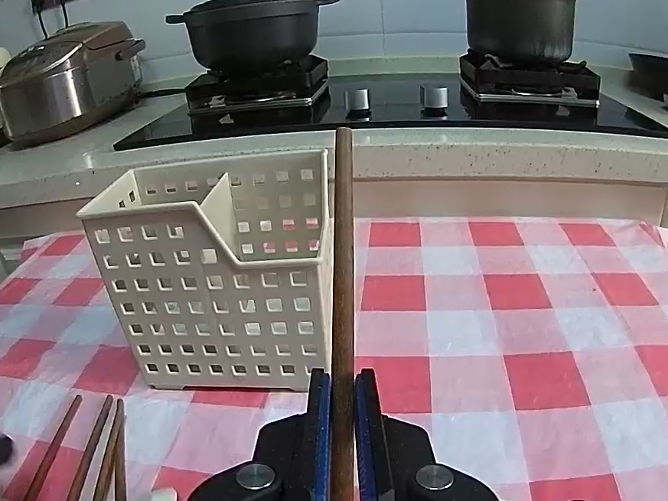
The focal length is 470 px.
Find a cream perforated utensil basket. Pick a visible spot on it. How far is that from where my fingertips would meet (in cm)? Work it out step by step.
Where the fingertips would meet: at (339, 400), depth ≈ 12.9 cm
Cream perforated utensil basket: at (216, 252), depth ≈ 26.5 cm
Ahead = object depth − fingertip depth = 26.5 − 12.9 = 13.6 cm
Right of the fingertips ≈ -7.0 cm
Down from the fingertips ≈ -4.6 cm
Total distance = √(ahead² + right² + down²) = √(13.6² + (-7.0)² + (-4.6)²) = 16.0 cm
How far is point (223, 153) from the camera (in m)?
0.527
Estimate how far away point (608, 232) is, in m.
0.490
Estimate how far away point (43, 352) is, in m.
0.379
